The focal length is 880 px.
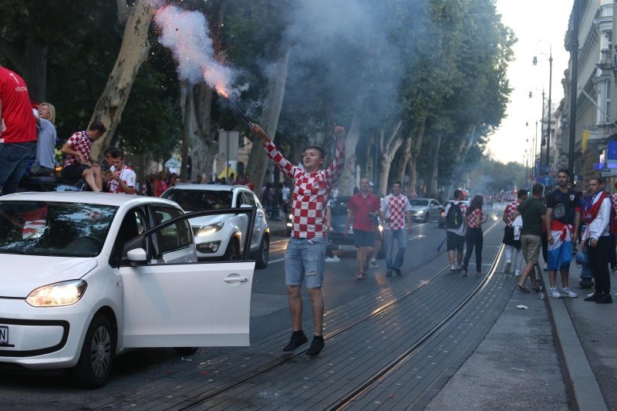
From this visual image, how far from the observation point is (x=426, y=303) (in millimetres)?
12828

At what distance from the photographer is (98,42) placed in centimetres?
2939

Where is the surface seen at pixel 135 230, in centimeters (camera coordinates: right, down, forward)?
(-145, 21, 740)

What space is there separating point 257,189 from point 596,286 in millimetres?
19312

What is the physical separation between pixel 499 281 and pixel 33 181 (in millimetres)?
9984

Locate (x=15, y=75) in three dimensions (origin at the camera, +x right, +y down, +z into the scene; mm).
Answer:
(-2775, -1225, 8344)

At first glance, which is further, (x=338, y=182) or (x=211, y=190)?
(x=338, y=182)

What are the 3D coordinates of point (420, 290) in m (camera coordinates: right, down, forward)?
(1.86, 1.41, 14.62)

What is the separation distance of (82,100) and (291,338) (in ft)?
97.5

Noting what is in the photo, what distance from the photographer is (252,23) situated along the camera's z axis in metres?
27.1

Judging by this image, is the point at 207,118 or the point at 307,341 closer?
the point at 307,341

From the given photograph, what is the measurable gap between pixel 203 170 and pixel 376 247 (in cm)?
1458

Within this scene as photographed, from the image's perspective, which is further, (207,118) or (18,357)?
(207,118)

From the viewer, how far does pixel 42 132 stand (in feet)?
33.0

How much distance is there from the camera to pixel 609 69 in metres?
51.0

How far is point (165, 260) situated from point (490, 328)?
181 inches

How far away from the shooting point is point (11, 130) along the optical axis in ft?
27.7

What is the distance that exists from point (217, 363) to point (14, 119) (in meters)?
3.06

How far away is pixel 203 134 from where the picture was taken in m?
31.1

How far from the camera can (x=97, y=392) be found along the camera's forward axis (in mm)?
6418

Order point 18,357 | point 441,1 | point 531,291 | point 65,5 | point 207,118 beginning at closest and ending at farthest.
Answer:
point 18,357 → point 531,291 → point 65,5 → point 207,118 → point 441,1

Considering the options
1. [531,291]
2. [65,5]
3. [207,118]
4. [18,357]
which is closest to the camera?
[18,357]

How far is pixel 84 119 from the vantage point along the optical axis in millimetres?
36594
